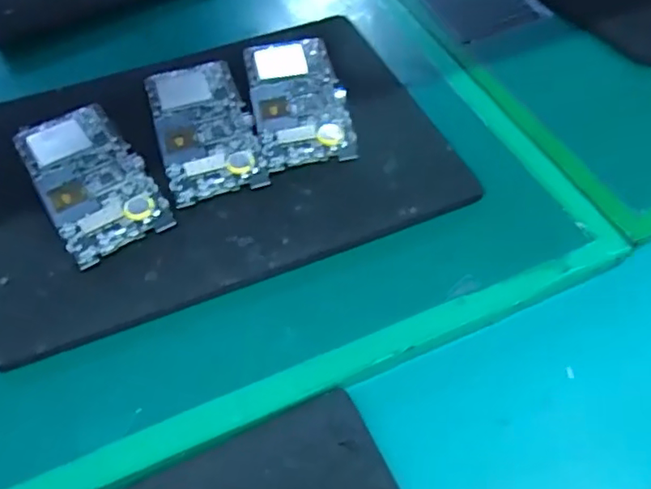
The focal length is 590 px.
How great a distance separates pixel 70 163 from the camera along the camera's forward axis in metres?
0.44

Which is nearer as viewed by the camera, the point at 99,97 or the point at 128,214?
the point at 128,214

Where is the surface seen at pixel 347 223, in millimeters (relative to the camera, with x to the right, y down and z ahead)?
(16, -15, 422)

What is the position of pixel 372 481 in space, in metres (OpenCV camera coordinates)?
(0.027, 0.134, 0.331)

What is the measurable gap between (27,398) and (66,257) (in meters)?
0.10

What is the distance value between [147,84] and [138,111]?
0.04 m

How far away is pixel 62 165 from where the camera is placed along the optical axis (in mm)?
442

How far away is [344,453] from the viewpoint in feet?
1.11

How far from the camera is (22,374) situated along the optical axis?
14.40 inches

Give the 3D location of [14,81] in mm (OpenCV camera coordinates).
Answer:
(-292, -153, 551)

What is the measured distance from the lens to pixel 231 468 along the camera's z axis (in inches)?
13.05

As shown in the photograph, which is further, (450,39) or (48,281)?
(450,39)

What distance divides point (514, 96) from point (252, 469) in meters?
0.37

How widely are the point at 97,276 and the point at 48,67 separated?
0.895ft

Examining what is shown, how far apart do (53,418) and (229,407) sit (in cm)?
10.6

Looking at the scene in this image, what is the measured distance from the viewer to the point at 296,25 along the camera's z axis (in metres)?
0.58

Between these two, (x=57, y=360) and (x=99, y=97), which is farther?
(x=99, y=97)

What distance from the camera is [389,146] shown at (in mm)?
457

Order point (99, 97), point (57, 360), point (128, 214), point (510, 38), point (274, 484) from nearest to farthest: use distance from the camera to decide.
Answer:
point (274, 484), point (57, 360), point (128, 214), point (99, 97), point (510, 38)

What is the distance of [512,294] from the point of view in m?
0.39

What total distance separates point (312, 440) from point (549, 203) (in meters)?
0.24

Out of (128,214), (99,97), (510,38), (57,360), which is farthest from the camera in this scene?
(510,38)

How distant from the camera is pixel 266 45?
21.01 inches
